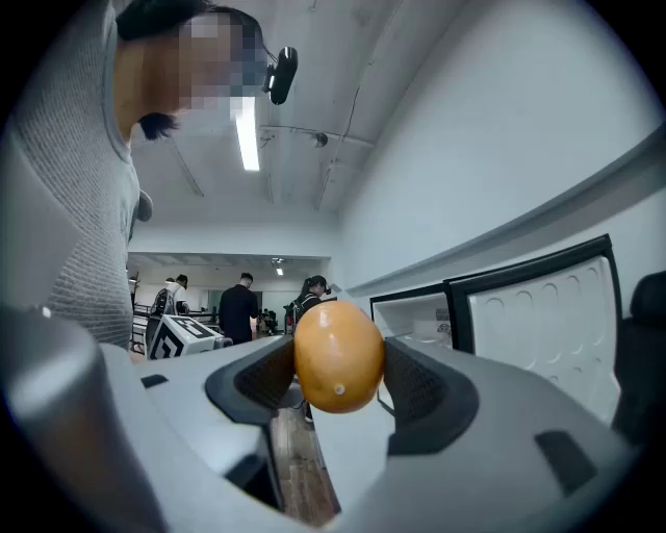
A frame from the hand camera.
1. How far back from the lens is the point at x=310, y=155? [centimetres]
It's roughly 211.2 cm from the lens.
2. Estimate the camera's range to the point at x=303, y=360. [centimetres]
The point at x=303, y=360 sits about 8.0 cm away.
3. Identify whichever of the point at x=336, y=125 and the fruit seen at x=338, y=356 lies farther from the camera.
That would be the point at x=336, y=125.
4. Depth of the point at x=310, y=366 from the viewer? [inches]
Looks like 3.0 in.
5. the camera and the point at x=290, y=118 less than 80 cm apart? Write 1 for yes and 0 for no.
0
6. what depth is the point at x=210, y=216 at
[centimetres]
The point at x=210, y=216 sits about 238.7 cm away.
